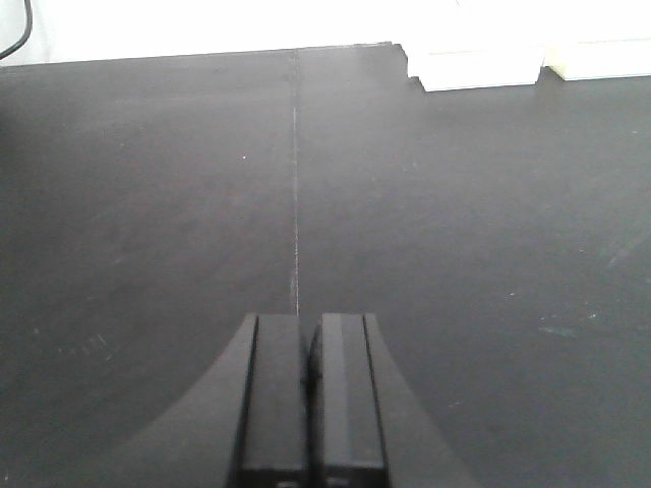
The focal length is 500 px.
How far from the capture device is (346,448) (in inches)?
2.83

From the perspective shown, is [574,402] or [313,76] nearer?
[574,402]

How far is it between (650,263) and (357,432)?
1.072 feet

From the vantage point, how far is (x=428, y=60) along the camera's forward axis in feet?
2.02

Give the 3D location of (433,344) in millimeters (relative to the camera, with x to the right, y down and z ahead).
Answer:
(68, 70, 287)

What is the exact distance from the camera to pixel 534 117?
51.3 cm

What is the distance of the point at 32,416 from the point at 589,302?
31.6cm

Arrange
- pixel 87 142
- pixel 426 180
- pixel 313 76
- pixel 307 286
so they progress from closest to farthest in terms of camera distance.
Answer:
pixel 307 286, pixel 426 180, pixel 87 142, pixel 313 76

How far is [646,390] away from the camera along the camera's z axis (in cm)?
24.9

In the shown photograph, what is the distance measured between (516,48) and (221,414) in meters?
0.64

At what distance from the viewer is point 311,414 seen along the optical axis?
86 mm

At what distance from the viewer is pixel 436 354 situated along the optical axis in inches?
11.16

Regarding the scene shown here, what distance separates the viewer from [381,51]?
73.7cm

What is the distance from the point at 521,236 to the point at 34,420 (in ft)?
1.05

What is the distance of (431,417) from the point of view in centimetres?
27.4

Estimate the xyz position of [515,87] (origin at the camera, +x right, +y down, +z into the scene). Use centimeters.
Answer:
(22.9, -15.3, 57.6)

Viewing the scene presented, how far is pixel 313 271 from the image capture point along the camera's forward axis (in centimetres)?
35.0

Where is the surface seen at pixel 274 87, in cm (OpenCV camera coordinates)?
(-5.1, -17.1, 64.1)

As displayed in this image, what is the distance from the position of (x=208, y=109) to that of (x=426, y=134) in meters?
0.26

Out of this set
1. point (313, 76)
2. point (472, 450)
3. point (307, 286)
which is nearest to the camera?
point (472, 450)

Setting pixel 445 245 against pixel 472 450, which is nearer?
pixel 472 450

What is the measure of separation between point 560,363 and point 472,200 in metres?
0.16

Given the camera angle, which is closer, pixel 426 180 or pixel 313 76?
pixel 426 180
